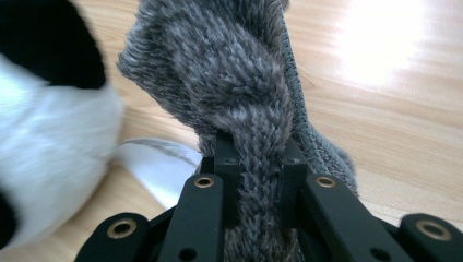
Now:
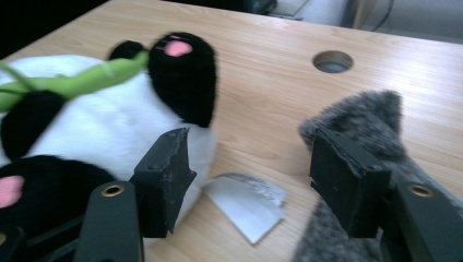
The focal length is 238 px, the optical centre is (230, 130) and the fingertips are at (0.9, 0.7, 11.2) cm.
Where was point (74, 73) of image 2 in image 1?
out of view
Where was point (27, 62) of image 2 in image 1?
out of view
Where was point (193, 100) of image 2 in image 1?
[53, 55]
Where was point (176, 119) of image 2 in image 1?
[38, 83]
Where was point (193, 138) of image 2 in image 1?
[71, 102]
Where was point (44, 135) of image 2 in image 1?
out of view
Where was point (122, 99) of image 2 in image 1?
out of view
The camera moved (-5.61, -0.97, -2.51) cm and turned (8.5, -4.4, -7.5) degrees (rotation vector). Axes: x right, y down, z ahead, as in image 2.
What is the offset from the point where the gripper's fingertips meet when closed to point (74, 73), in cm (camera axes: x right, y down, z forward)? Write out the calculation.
In image 1: out of view, so can't triangulate
Estimated depth: about 16.7 cm
Right of the camera: about -11.1 cm
Down from the camera: about -4.0 cm
From the fingertips = (right, down, depth) - fingertips = (-11.1, -4.0, 16.7) - (0.9, 0.7, 11.2) = (-12.0, -4.7, 5.5) cm
Is that point where the fingertips would close? no
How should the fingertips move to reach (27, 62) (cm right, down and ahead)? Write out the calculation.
In image 1: out of view, so can't triangulate
Estimated depth: about 18.0 cm
Right of the camera: about -15.5 cm
Down from the camera: about -5.2 cm
From the fingertips = (right, down, depth) - fingertips = (-15.5, -5.2, 18.0) - (0.9, 0.7, 11.2) = (-16.4, -5.9, 6.8) cm
Is that point where the fingertips would close? no
